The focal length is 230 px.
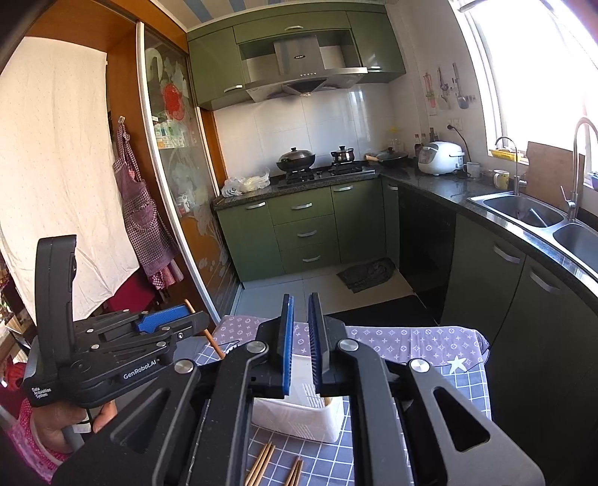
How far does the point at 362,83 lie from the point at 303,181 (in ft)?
3.990

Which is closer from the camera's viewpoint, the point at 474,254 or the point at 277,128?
the point at 474,254

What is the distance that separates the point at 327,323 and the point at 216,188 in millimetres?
1911

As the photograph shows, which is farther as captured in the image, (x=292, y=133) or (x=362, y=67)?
(x=292, y=133)

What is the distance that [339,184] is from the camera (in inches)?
63.45

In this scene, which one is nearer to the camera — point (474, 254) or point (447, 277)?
point (474, 254)

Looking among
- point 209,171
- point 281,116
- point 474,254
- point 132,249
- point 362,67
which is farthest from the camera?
point 281,116

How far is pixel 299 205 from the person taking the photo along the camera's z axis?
1.670m

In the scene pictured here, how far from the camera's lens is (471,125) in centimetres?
101.0

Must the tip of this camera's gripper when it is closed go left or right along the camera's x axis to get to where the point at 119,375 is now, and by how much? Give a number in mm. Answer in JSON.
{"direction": "left", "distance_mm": 110}

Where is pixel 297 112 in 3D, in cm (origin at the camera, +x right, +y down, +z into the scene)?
(0.0, -122.8, 186.1)

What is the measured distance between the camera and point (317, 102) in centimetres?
182.6

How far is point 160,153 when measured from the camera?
3.394ft

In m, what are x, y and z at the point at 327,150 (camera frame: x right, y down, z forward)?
(0.286, -0.901, 2.007)

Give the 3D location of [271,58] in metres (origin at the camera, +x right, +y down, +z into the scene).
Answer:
(-0.241, -1.728, 1.588)

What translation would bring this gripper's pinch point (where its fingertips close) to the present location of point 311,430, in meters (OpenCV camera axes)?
(0.016, 0.187, 0.086)

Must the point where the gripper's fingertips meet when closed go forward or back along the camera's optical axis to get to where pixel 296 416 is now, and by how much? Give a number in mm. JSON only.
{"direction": "forward", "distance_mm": 66}

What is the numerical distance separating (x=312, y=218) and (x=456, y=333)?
1430 millimetres

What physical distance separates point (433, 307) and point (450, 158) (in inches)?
36.53

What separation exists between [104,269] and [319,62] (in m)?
2.028

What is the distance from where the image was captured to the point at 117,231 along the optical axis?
951 mm

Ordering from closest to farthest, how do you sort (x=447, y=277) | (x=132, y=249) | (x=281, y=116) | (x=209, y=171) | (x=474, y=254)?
(x=474, y=254)
(x=447, y=277)
(x=132, y=249)
(x=209, y=171)
(x=281, y=116)

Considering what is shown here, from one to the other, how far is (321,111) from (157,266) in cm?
185.4

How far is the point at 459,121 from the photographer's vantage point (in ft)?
3.610

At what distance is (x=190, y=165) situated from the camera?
1.379m

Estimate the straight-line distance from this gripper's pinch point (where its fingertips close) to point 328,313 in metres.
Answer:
1.481

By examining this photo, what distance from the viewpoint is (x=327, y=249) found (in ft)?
6.055
